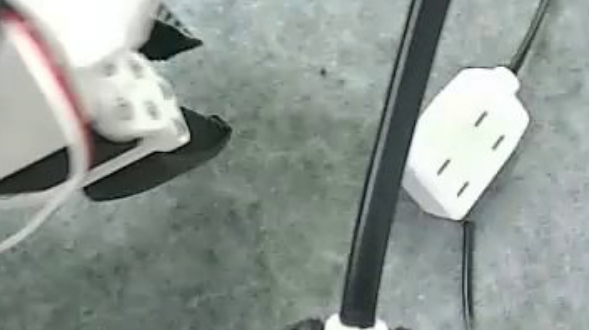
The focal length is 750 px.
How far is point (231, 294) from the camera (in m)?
0.258
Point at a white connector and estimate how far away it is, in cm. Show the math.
Pixel: (469, 130)
Edges: (417, 200), (512, 74)
Size in the image = sqrt((512 - 417)**2 + (200 - 74)**2) = 158 px
Physical size ~ 5.7 cm
Depth = focal length * physical size / size in the image = 750 * 5.7 / 158 = 27.1 cm
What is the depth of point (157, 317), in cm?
25.3
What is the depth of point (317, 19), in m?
0.281
